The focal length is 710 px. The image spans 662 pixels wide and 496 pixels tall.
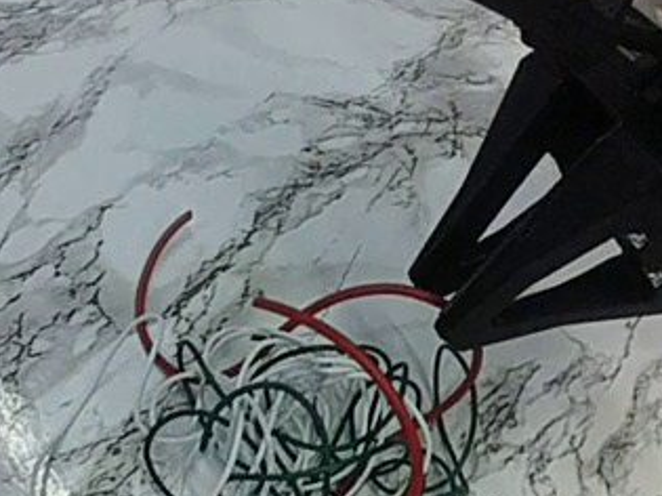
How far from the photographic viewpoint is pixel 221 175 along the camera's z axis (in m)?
0.29

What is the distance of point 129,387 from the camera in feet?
0.76

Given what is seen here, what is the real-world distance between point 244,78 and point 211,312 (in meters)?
0.12

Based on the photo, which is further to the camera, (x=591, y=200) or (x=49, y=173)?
(x=49, y=173)

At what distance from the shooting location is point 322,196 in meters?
0.29

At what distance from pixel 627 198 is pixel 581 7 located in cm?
5.1

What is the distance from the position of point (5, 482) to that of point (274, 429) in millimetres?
93

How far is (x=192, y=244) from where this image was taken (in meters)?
0.27

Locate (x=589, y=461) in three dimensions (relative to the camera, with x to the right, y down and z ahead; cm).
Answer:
(10.3, 8.4, 26.0)

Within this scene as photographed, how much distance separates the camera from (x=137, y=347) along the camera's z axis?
0.24 metres

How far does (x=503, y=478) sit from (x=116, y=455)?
139 mm

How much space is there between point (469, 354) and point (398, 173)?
88mm

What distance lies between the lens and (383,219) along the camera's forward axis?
296 mm

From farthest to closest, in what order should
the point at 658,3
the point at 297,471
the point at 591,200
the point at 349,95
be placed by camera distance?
the point at 349,95, the point at 297,471, the point at 591,200, the point at 658,3

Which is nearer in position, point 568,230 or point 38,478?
point 568,230

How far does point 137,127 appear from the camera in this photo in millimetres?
290

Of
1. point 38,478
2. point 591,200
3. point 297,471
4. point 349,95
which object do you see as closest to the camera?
point 591,200

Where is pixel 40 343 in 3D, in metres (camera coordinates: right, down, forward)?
(-0.101, 0.032, 0.231)

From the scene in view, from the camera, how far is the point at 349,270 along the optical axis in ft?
0.91

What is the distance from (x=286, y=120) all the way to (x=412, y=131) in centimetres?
6.0

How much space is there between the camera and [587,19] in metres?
0.13

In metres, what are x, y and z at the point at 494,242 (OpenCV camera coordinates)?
(0.049, -0.002, 0.211)

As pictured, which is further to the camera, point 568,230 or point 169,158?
point 169,158
